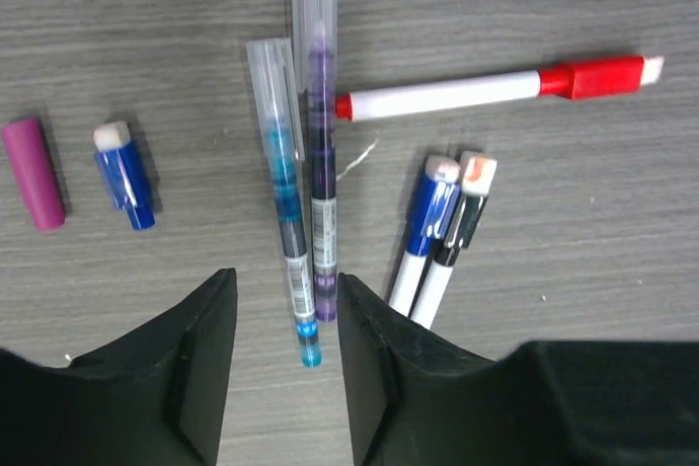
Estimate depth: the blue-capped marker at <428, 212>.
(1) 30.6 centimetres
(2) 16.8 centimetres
2
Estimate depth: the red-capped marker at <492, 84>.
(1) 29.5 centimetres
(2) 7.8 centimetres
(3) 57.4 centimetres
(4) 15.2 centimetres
4
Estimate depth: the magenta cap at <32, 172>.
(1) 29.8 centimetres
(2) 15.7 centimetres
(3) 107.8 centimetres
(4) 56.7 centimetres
2
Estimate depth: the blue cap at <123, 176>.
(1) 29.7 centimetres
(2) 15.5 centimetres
2
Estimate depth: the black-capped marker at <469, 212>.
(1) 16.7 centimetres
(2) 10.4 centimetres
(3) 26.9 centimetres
1
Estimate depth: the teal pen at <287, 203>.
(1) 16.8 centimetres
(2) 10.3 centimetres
1
